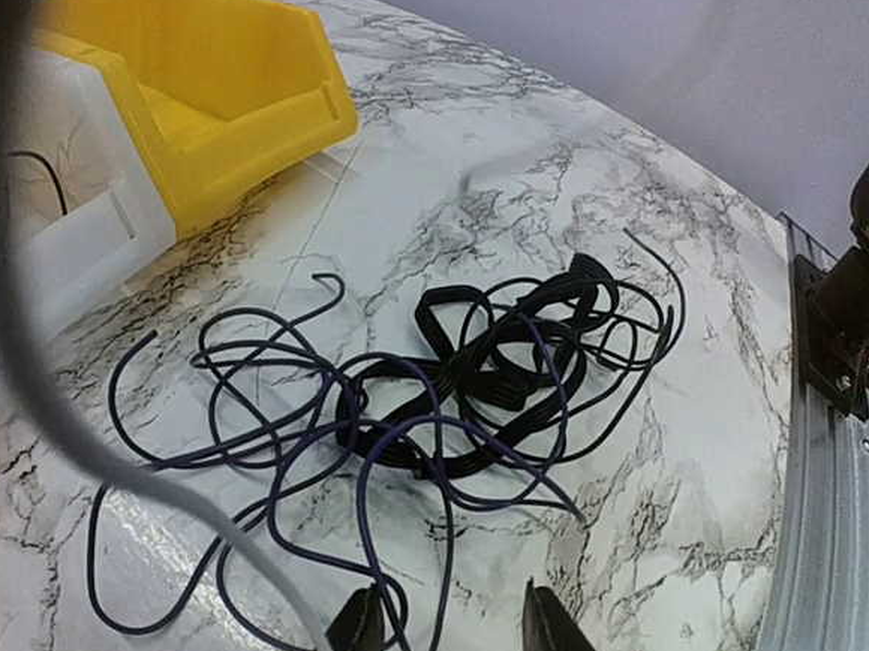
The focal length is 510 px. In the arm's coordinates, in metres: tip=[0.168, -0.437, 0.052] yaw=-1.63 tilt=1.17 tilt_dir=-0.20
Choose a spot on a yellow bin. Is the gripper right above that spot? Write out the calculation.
Yellow bin: at (223, 80)
Going straight down, the gripper lands at: (406, 638)
Offset right in the picture ≈ -0.127 m
Offset up in the picture ≈ 0.245 m
Picture right, in the arm's axes = (cos(yaw), sin(yaw)) = (cos(-1.63), sin(-1.63)) = (-0.059, -0.998)
Picture up, in the arm's axes = (-sin(yaw), cos(yaw)) = (0.998, -0.059)
Move = offset right × picture right + offset up × picture up = -0.127 × (-0.059, -0.998) + 0.245 × (0.998, -0.059) = (0.252, 0.112) m
Goal = tip + move = (0.168, -0.437) + (0.252, 0.112) = (0.420, -0.325) m
Length of the move = √(0.252² + 0.112²) = 0.276 m
Lined up (within 0.02 m)? 0.276 ≥ 0.02, so no
